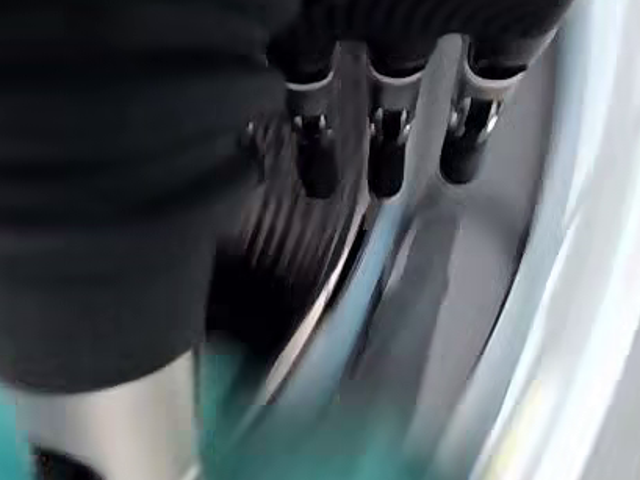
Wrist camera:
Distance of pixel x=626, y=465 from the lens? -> 12.0 centimeters
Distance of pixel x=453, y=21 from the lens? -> 8.3 centimeters
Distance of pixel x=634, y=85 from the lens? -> 15.2 centimeters
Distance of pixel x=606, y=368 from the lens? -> 12.8 centimeters
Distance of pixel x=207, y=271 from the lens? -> 6.5 centimeters
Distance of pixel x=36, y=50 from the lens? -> 4.3 centimeters
